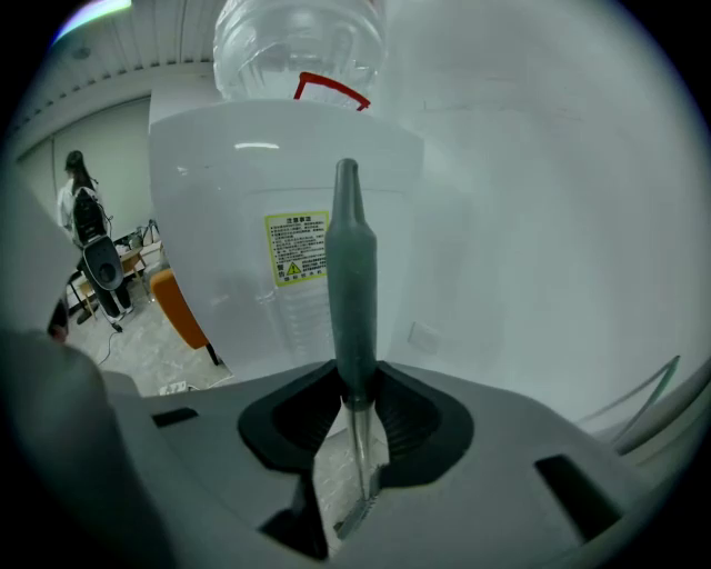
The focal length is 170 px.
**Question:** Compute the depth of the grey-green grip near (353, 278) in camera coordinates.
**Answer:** The depth is 7.1cm.

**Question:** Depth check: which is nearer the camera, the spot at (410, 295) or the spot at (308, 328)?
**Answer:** The spot at (308, 328), I think.

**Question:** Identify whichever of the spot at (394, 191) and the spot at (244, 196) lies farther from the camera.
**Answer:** The spot at (394, 191).

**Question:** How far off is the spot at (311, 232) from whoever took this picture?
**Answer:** That's 15.3cm.

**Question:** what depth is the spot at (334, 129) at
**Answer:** Close to 11.7cm.

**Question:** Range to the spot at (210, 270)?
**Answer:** Roughly 11.7cm.

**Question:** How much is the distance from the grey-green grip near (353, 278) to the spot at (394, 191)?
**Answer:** It's about 16.1cm.

